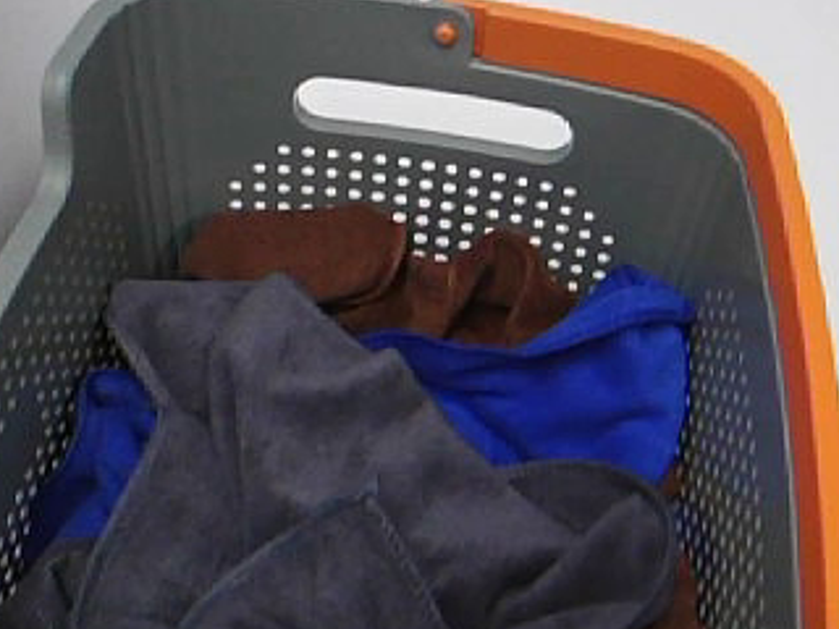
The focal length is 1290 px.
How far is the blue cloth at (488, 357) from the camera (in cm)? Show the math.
Real size ≈ 13.5 cm
Edges: (364, 345), (685, 378)
Size in the image = sqrt((685 - 364)^2 + (378 - 345)^2) = 323 px
Distance = focal length * real size / size in the image = 1290 * 13.5 / 323 = 53.9 cm
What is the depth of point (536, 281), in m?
0.569
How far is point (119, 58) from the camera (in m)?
0.489
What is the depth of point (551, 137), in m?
0.555
